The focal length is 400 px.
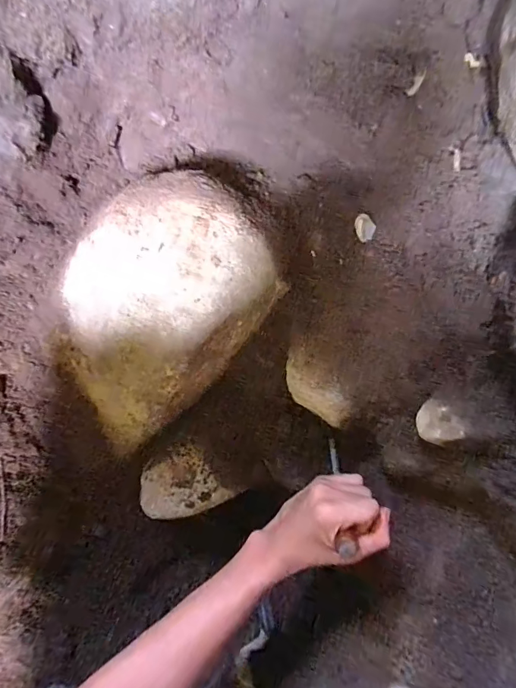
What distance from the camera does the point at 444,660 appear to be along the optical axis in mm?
440

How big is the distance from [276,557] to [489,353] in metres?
0.291

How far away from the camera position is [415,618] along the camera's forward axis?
0.466m

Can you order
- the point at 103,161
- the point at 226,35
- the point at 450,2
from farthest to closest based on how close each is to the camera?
the point at 103,161, the point at 226,35, the point at 450,2

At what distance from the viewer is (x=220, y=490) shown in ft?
1.662

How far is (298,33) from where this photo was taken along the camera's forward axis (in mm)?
374

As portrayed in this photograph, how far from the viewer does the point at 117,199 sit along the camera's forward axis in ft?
1.389

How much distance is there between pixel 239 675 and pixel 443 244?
549 millimetres

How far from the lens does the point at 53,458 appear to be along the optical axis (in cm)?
52.9

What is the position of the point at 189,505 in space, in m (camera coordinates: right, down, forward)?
(-0.085, 0.202, 0.493)

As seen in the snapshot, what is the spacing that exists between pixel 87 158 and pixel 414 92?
0.352 metres

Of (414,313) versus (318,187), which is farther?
(318,187)

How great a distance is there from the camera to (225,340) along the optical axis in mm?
442

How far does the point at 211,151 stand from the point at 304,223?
0.143 metres

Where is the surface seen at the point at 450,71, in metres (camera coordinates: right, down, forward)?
(0.165, -0.233, 0.338)

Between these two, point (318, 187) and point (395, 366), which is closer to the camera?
point (395, 366)

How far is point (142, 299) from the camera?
1.304ft

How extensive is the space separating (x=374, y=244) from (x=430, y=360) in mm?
151

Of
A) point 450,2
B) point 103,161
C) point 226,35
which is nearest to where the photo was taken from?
point 450,2

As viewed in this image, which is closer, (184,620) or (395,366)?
(184,620)

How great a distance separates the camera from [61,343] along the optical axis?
50.9 centimetres

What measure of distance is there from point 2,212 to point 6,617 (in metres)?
0.476

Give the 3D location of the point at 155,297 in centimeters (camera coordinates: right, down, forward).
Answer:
(-10.1, -4.6, 39.1)
